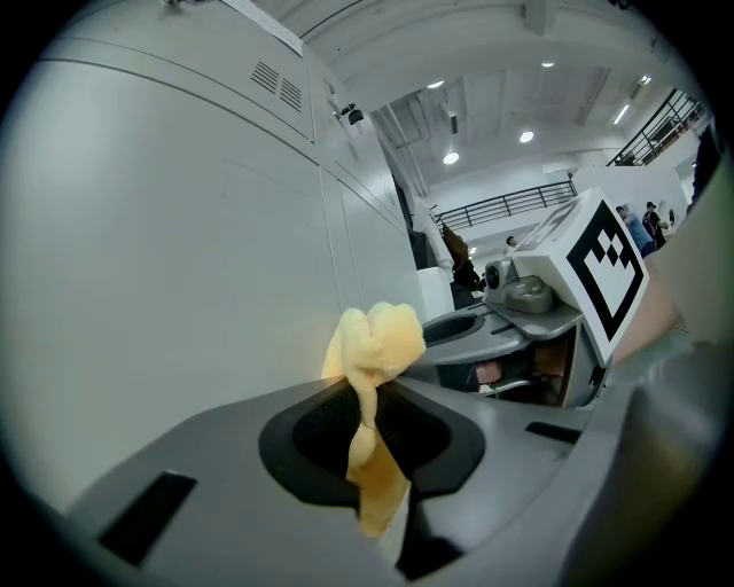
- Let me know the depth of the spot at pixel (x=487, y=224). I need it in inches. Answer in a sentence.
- The spot at pixel (x=487, y=224) has a depth from the camera of 174.6in.
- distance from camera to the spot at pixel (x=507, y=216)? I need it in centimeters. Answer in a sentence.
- Seen from the camera, the spot at pixel (x=507, y=216) lies at a depth of 411.8cm.
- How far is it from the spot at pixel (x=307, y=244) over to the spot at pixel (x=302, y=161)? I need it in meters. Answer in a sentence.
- From the spot at pixel (x=307, y=244) to the spot at pixel (x=302, y=161) it is 0.082m.
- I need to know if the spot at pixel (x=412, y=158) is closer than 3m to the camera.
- no
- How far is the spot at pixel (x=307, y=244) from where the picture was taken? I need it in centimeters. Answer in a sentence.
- The camera sees the spot at pixel (x=307, y=244) at a depth of 11.7cm.
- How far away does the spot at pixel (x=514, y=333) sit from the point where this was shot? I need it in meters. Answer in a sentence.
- The estimated depth of the spot at pixel (x=514, y=333) from the camera is 0.072m.
